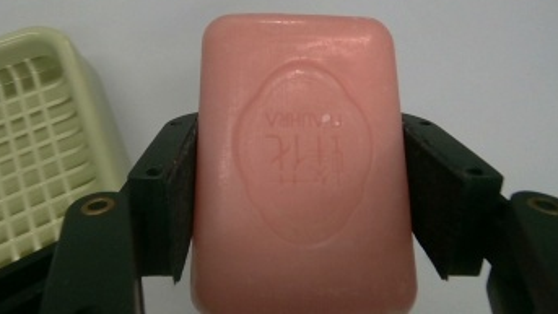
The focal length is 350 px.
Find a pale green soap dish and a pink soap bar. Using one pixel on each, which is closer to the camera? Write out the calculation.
Pale green soap dish: at (18, 145), depth ≈ 16.3 cm
Pink soap bar: at (303, 251), depth ≈ 7.6 cm
Comparison: 7.6 < 16.3
Closer: pink soap bar
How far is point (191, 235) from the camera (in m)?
0.08
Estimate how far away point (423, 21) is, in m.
0.23
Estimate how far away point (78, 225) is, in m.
0.06
